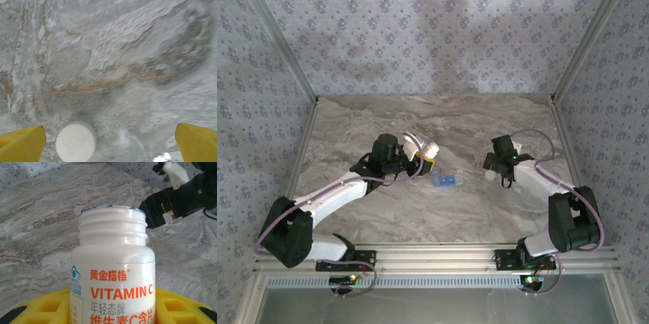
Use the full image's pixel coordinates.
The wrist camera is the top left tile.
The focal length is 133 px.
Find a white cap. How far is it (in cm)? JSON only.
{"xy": [75, 142], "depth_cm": 13.4}
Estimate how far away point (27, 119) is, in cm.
15.2
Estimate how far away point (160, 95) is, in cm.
15.2
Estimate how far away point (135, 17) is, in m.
0.162
